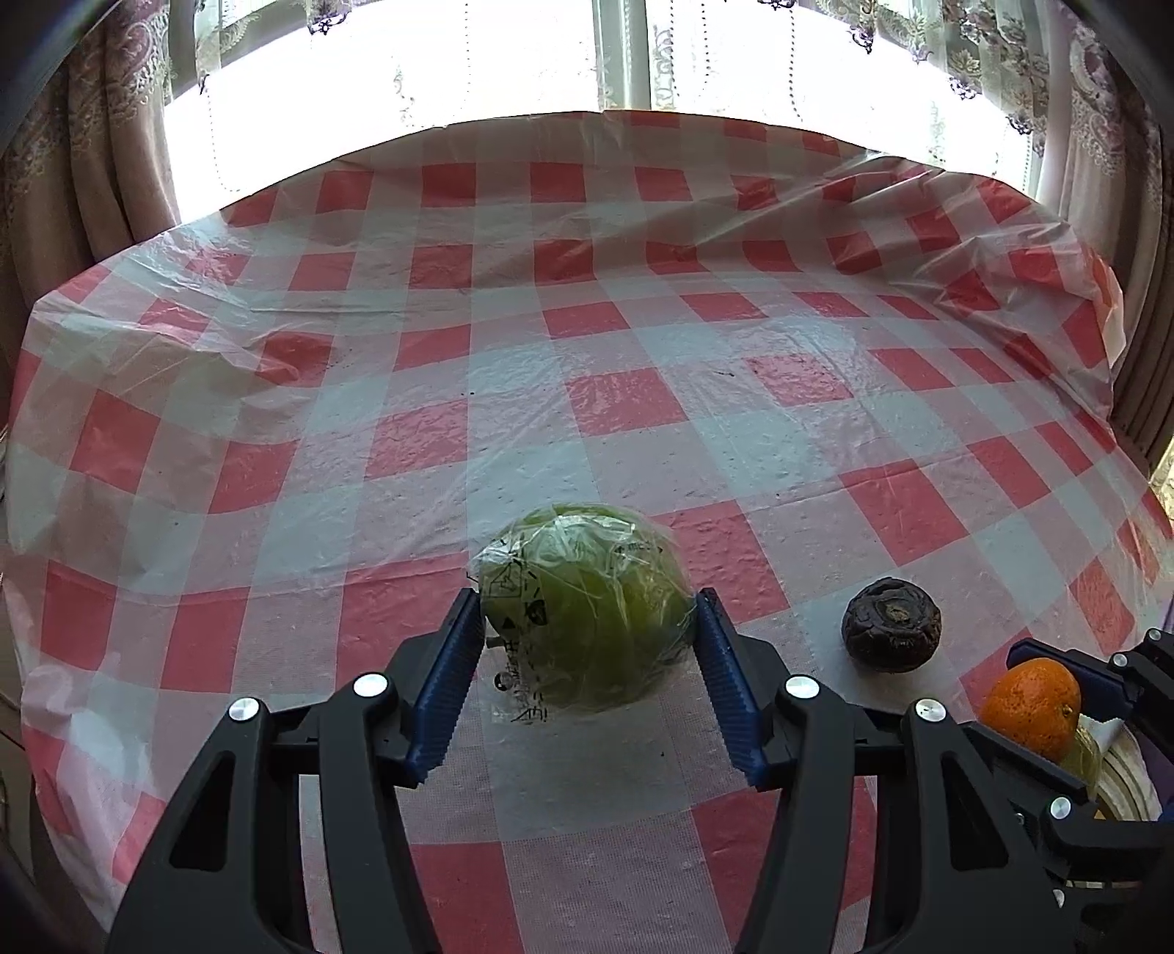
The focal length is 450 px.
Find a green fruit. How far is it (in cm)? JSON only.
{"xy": [585, 588], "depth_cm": 9.8}
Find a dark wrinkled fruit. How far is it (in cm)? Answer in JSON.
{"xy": [890, 627], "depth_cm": 11.3}
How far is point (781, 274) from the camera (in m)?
0.398
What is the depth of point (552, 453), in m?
0.216
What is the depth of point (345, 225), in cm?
34.3
